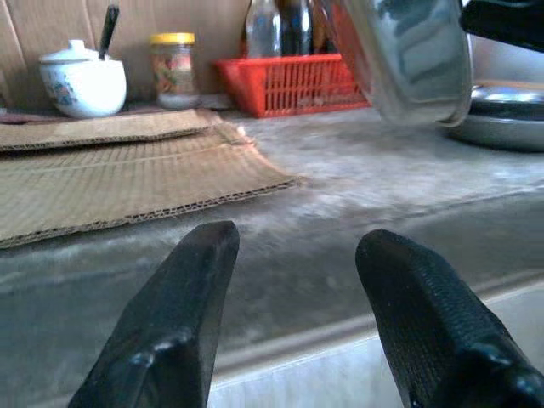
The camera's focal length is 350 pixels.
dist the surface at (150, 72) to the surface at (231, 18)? Estimated: 17.7 cm.
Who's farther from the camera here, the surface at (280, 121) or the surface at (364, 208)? The surface at (280, 121) is the farther one.
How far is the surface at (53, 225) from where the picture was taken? That's 18.9 cm.
